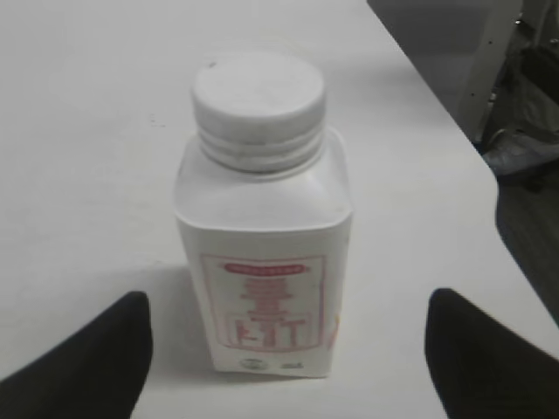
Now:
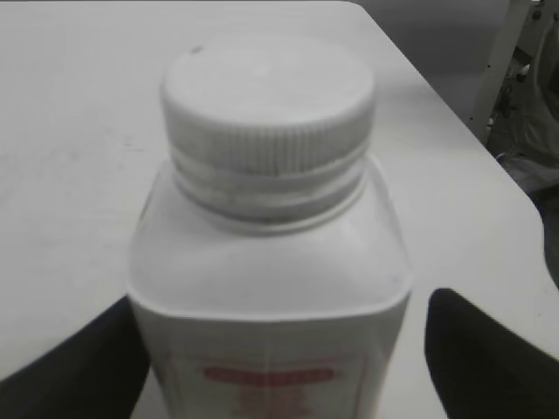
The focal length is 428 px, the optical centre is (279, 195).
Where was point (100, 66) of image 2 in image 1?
[121, 53]
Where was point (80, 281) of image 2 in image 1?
[121, 232]
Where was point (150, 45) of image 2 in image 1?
[165, 33]
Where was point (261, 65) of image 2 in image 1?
[256, 75]
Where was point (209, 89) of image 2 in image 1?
[225, 91]
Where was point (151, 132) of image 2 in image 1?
[170, 112]
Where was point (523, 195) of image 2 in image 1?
[484, 165]
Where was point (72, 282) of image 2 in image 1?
[114, 233]
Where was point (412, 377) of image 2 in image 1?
[378, 301]
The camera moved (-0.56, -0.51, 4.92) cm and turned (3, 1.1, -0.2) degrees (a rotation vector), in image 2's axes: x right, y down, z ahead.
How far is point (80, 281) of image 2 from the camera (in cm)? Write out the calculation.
Same point in image 1: (121, 232)
Lens distortion: small
Corrected for the turn = (121, 232) rotated by (-3, -1.1, 0.2) degrees = (110, 254)
Parallax in x = 110 − 80 = 30 px
Pixels from centre = 110 − 279 = -169 px
Depth = (focal length × move right − pixels from centre × move ahead) / parallax = (428 × (-0.56) − (-169) × 4.92) / 30 = (-239.68 − (-831.48)) / 30 = 591.8 / 30 = 19.7 cm
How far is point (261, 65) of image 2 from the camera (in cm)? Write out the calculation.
Same point in image 1: (256, 75)
Lens distortion: small
Corrected for the turn = (256, 75) rotated by (-3, -1.1, 0.2) degrees = (248, 99)
Parallax in y = 99 − 65 = 34 px
Pixels from centre = 99 − 195 = -96 px
Depth = (focal length × move down − pixels from centre × move ahead) / parallax = (428 × (-0.51) − (-96) × 4.92) / 34 = (-218.28 − (-472.32)) / 34 = 254.04 / 34 = 7.5 cm
